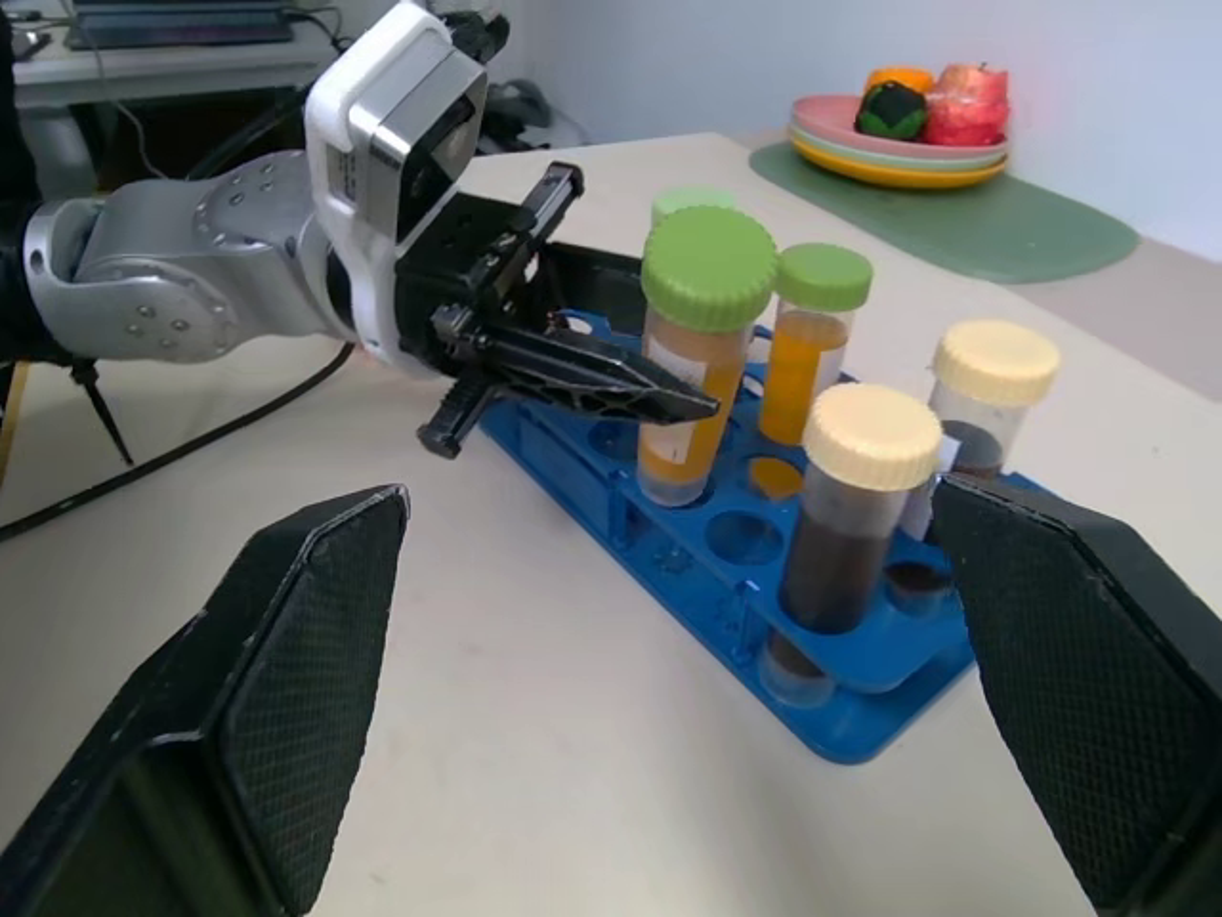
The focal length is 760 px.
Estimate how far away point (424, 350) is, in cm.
25.5
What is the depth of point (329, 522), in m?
0.080
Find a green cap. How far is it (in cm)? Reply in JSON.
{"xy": [711, 258], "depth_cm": 22.0}
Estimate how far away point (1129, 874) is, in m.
0.064
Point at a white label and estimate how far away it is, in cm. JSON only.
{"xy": [669, 444], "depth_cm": 25.7}
